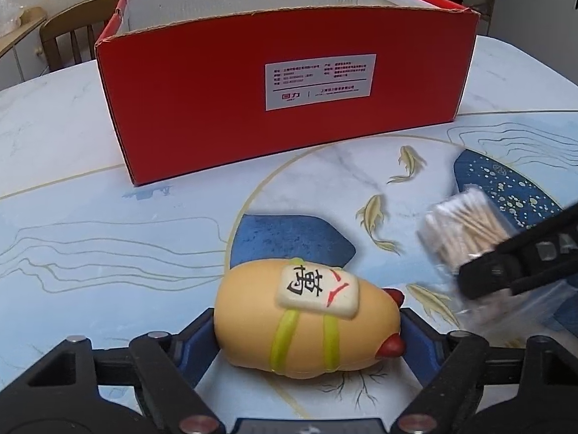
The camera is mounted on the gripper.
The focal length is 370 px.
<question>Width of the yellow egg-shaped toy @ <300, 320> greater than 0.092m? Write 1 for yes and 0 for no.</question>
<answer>0</answer>
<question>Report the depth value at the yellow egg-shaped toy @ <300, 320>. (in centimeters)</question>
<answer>Maybe 12.4cm.</answer>
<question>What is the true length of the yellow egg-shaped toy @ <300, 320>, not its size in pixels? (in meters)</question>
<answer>I'd guess 0.069m.</answer>
